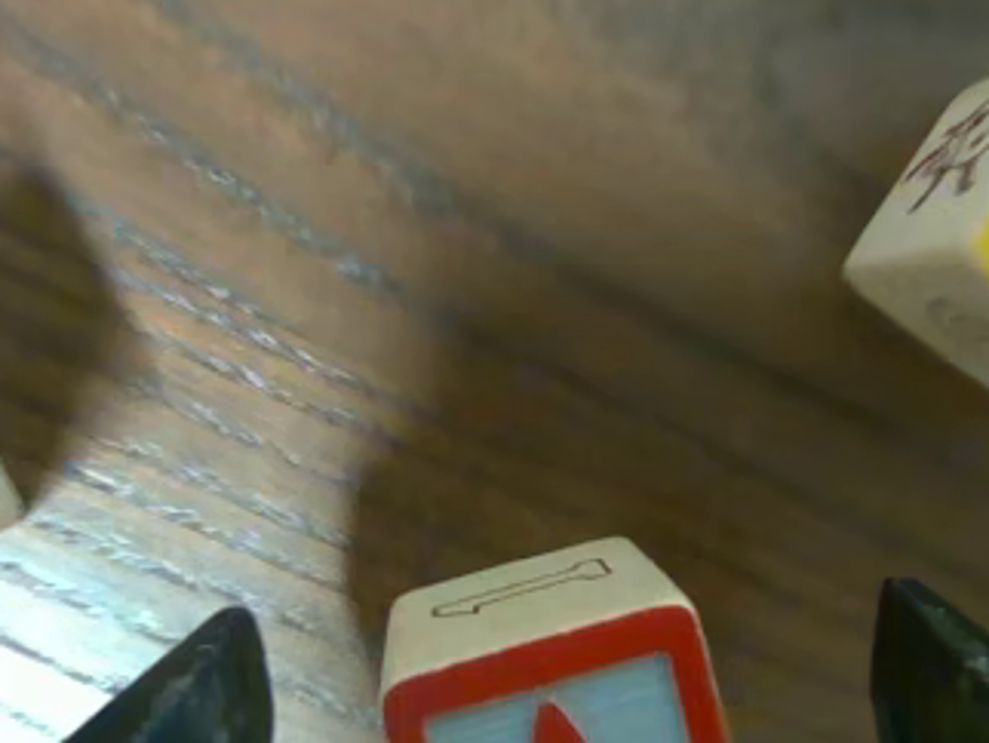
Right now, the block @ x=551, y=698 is 0.7 cm from the gripper tips.
